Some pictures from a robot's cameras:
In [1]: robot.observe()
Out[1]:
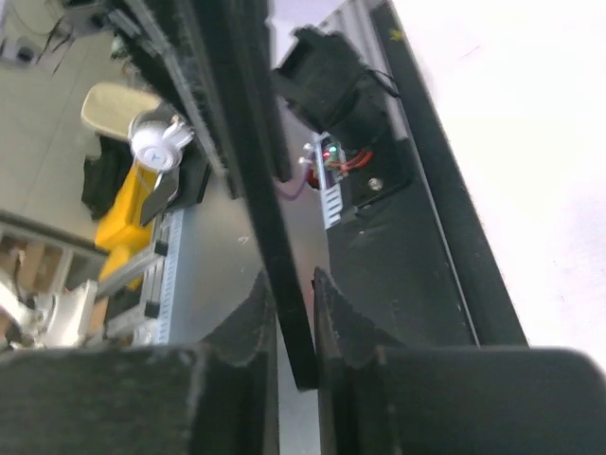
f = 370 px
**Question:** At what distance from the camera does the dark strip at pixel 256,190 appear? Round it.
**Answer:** 9 cm.

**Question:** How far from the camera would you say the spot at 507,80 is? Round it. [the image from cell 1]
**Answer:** 37 cm.

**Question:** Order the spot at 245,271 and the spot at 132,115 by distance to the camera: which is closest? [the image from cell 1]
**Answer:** The spot at 245,271.

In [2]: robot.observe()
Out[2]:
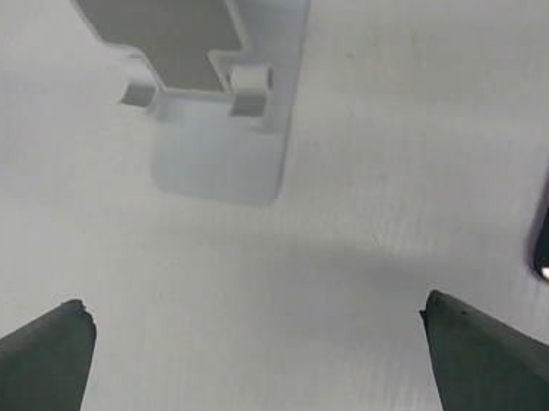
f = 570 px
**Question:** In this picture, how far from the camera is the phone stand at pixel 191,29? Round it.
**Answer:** 21 cm.

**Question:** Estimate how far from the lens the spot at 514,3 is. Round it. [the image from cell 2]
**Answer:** 24 cm.

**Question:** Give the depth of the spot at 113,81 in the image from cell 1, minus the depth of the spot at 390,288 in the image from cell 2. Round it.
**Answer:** 253 cm.

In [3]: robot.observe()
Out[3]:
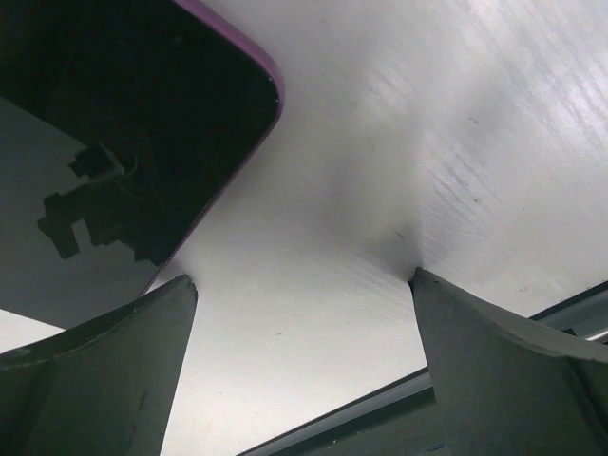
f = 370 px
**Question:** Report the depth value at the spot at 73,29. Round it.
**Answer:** 8 cm.

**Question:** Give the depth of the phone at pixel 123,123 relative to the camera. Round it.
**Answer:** 9 cm.

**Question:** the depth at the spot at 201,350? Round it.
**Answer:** 18 cm.

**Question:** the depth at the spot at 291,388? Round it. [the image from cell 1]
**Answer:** 40 cm.

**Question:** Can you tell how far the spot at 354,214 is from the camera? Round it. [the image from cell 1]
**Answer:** 43 cm.

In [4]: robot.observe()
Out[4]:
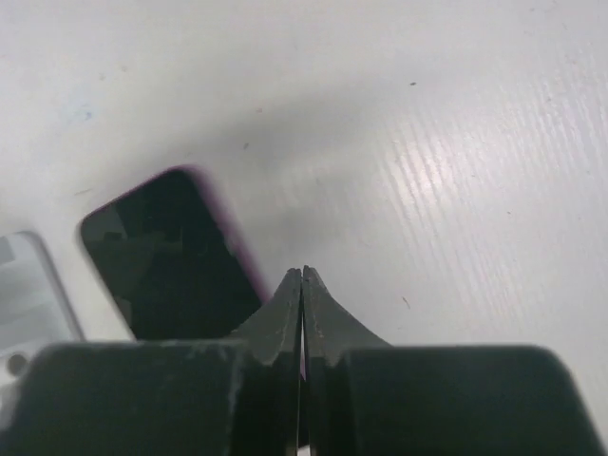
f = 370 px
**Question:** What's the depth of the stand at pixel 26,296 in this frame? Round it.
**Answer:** 19 cm.

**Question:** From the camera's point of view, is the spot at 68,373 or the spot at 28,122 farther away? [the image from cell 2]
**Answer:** The spot at 28,122.

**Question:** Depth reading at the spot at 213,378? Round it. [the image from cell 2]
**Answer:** 27 cm.

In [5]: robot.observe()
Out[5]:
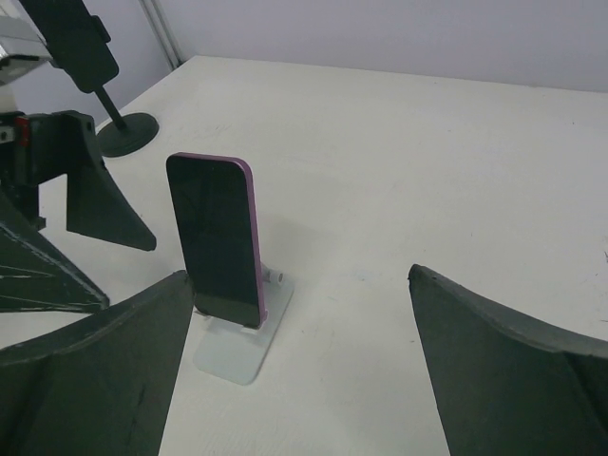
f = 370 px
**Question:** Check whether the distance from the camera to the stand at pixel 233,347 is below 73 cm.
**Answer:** Yes.

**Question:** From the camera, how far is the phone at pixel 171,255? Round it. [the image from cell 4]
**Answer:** 18 cm.

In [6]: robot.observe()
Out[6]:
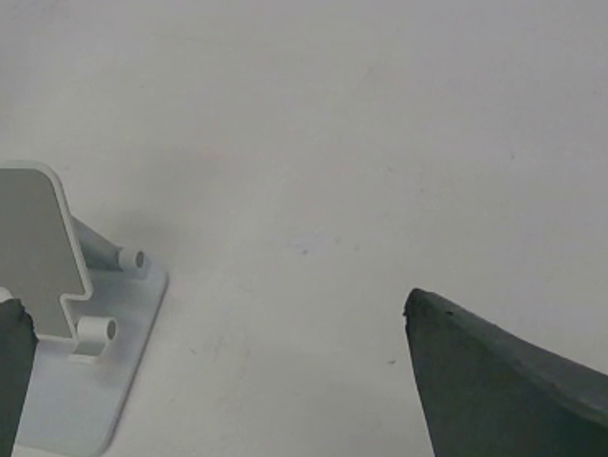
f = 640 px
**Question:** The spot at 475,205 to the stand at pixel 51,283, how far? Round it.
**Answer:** 22 cm.

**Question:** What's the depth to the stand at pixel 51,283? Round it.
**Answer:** 27 cm.

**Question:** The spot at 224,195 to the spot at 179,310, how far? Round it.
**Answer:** 8 cm.

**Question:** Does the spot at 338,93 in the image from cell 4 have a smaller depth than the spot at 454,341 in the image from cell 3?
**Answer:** No.

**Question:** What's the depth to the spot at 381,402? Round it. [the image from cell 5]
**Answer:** 29 cm.

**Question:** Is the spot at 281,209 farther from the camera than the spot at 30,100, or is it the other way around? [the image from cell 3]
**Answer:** The spot at 281,209.

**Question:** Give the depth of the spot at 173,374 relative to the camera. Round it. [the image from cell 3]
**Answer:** 12 cm.

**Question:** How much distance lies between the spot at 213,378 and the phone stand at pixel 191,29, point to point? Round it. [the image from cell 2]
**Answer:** 16 cm.

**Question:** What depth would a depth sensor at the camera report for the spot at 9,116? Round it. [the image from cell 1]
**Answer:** 220 cm.

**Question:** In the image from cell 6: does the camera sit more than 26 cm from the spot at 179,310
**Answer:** Yes.

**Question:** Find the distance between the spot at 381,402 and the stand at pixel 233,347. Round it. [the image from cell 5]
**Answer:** 14 cm.

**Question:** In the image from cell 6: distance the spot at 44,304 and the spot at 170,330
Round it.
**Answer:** 7 cm.

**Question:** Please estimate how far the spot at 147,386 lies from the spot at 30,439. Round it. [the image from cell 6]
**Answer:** 6 cm.

